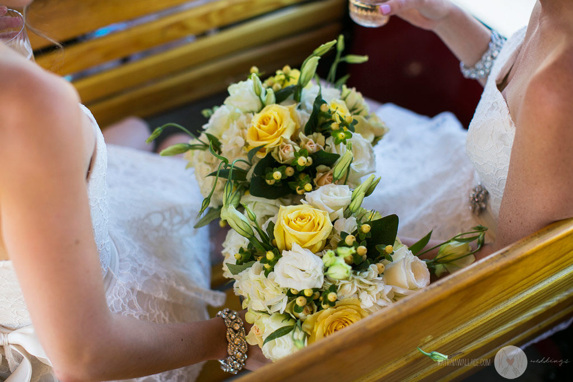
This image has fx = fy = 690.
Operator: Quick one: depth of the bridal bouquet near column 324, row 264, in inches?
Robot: About 29.4 inches
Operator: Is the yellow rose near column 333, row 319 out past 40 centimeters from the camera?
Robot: Yes
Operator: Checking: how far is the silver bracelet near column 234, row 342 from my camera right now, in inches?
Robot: About 33.5 inches
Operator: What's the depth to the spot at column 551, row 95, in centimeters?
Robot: About 74.8 centimeters
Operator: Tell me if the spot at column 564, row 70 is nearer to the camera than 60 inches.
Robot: Yes
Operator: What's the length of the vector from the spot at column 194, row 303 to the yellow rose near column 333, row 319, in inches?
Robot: About 12.5 inches
